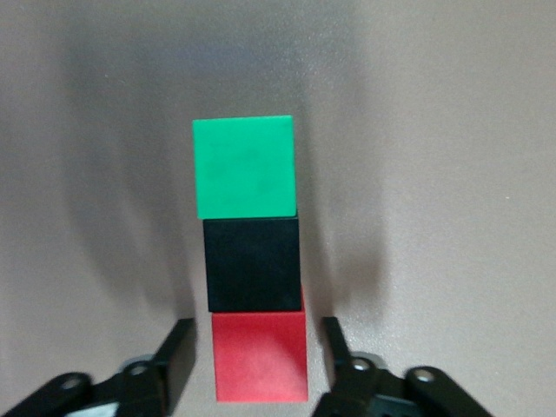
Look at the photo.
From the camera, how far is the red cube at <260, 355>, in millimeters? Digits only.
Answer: 117
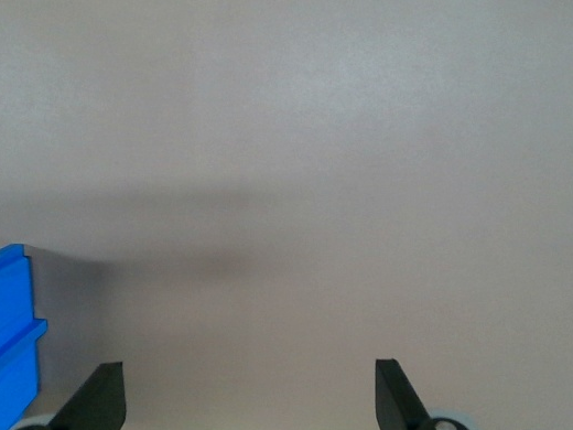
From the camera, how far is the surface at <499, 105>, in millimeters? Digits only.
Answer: 559
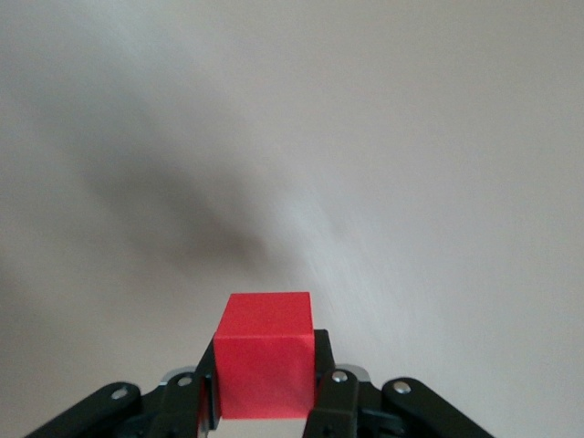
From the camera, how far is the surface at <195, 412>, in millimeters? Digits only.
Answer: 94
